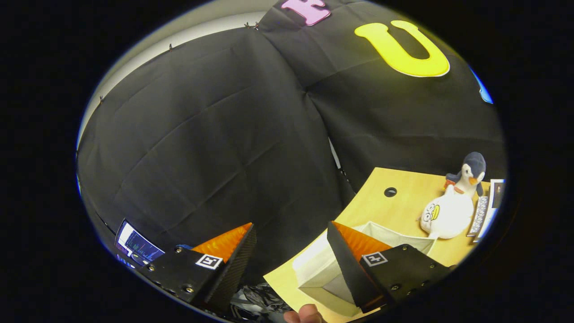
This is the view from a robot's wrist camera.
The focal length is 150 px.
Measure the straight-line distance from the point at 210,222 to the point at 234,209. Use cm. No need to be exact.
17
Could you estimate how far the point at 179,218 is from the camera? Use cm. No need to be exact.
57
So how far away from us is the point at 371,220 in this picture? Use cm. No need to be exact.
45
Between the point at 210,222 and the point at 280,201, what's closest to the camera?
point at 210,222
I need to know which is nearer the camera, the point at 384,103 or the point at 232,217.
point at 384,103
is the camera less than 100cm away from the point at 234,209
Yes
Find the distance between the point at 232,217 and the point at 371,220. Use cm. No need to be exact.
68
